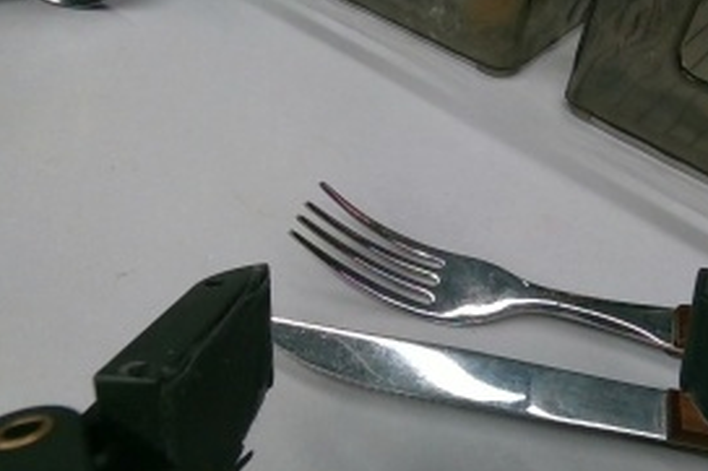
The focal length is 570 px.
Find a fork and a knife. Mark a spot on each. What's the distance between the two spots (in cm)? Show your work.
Fork: pixel (435, 282), depth ≈ 16.2 cm
Knife: pixel (462, 378), depth ≈ 14.2 cm
Difference across the image ≈ 2.4 cm
Depth difference = 16.2 - 14.2 = 2.0 cm
Distance = √(difference across the image² + depth difference²) = √(2.4² + 2.0²) = 3.1 cm
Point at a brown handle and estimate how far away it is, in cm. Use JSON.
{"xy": [691, 433], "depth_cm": 13.1}
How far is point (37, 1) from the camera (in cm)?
25.6
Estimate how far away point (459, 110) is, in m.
0.21
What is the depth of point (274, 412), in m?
0.14
